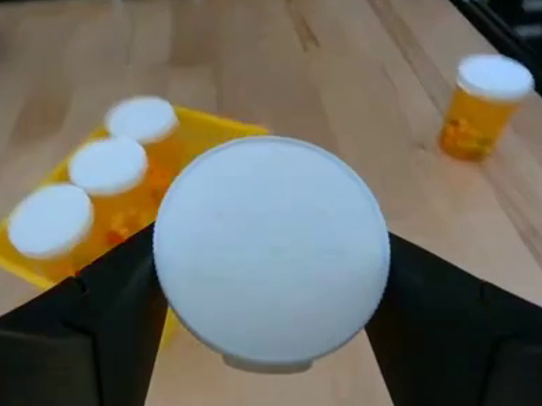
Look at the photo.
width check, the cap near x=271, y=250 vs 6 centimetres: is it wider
no

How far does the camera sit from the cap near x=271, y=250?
roughly 3.2 inches

